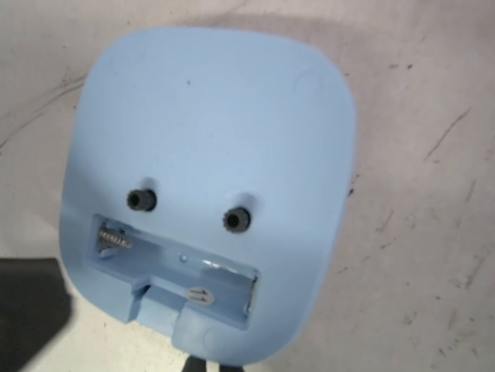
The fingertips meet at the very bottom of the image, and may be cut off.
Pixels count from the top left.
Prompt: What move do the gripper fingers need, in their own frame, to reach the alarm located at (205, 151) in inches?
Response: 0.1 in left, 2.8 in up, 0.5 in forward.

